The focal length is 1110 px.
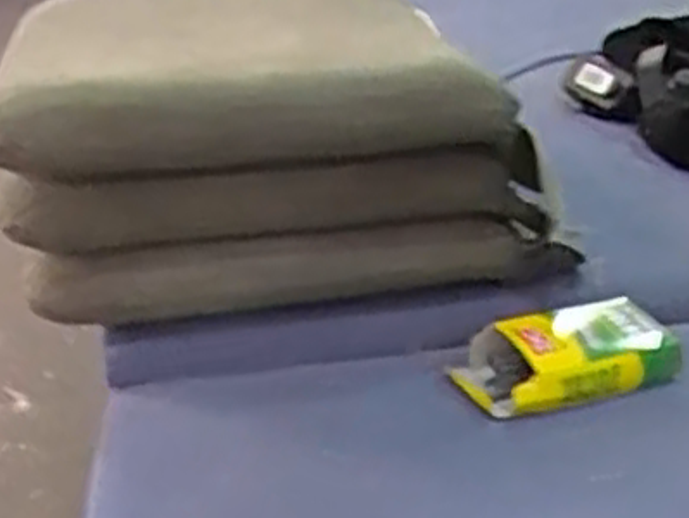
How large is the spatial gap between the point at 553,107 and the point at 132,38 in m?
0.802

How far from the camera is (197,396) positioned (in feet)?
2.669

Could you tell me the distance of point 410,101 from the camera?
0.880m

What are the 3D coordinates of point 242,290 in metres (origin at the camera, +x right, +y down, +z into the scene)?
(-0.081, 0.025, 0.880)

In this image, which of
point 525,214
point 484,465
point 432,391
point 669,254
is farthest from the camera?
point 669,254

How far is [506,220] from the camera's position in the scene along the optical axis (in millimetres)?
922

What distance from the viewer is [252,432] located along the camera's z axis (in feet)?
2.530

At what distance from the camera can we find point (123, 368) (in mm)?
842

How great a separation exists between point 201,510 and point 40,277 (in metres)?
0.263

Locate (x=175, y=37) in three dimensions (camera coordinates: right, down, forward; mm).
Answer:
(-154, -202, 1020)

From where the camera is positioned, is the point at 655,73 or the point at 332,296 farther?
the point at 655,73

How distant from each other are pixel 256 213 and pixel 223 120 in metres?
0.086

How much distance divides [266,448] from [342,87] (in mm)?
303

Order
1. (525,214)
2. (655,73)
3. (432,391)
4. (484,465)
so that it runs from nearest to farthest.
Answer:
(484,465), (432,391), (525,214), (655,73)

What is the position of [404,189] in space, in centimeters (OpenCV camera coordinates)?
(4.7, -5.5, 86.8)

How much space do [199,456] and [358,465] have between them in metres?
0.113

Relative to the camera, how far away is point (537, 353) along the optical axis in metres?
0.801

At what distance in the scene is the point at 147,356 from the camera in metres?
0.857

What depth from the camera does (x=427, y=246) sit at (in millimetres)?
883

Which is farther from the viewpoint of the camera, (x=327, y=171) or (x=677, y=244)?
(x=677, y=244)

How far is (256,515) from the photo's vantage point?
69.4 cm

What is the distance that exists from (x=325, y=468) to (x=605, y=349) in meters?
0.238

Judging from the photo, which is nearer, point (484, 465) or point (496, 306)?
point (484, 465)
